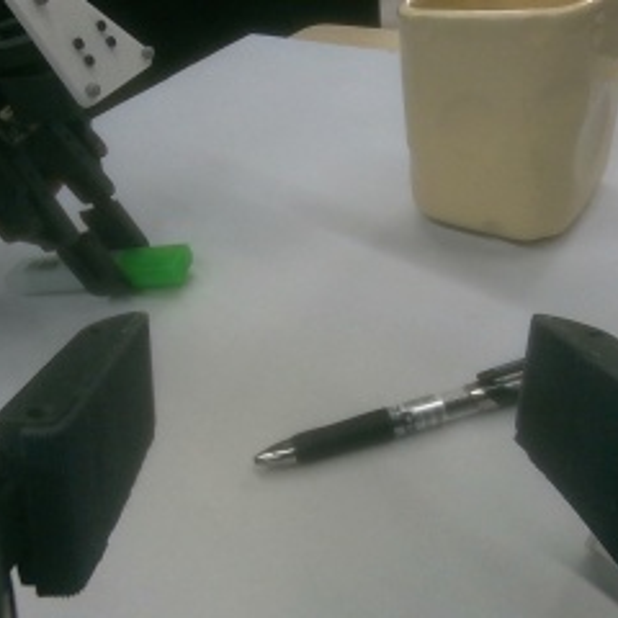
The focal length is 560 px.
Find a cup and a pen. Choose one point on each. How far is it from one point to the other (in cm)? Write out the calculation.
Cup: pixel (516, 63), depth: about 21.7 cm
Pen: pixel (390, 423), depth: about 21.0 cm
Offset across the image: about 14.8 cm
Depth offset = 21.7 - 21.0 = 0.7 cm
Straight-line distance = sqrt(offset across the image^2 + depth offset^2) = sqrt(14.8^2 + 0.7^2) = 14.8 cm
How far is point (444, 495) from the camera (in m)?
0.20
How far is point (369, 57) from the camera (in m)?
0.50
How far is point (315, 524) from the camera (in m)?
0.20
